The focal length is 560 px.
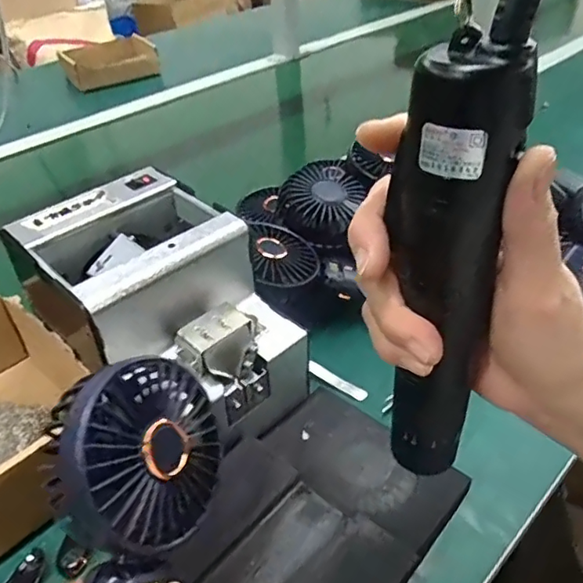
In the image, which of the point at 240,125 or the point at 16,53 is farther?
the point at 16,53

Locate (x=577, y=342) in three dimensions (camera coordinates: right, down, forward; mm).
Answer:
(114, 20, 222)

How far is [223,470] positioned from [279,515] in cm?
4.6

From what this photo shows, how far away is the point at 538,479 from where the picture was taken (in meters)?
0.354

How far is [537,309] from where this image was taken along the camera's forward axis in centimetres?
21.0

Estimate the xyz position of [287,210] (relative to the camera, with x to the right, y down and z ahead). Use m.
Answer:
(-0.003, -0.076, 0.525)

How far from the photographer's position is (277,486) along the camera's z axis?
362 mm

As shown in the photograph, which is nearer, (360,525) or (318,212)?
(360,525)

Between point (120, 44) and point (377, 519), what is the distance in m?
1.065

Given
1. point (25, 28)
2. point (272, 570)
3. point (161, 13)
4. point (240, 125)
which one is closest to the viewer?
point (272, 570)

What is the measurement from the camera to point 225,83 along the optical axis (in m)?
1.170

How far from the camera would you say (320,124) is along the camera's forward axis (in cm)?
130.9

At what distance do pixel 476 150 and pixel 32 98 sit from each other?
3.792 feet

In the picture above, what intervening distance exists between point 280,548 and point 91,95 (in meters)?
1.021

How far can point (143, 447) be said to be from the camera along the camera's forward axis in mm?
254

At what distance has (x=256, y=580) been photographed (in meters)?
0.323

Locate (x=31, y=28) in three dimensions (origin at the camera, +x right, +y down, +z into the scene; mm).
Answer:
(-972, -984, 2092)

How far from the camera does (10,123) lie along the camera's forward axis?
101.1 centimetres

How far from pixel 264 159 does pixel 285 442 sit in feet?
2.997

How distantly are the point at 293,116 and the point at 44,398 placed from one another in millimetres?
934

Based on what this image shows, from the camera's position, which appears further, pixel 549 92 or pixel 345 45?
pixel 345 45

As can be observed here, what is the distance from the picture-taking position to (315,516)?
1.160 ft

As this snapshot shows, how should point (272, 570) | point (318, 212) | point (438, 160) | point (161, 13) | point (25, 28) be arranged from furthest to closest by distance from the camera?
point (161, 13), point (25, 28), point (318, 212), point (272, 570), point (438, 160)
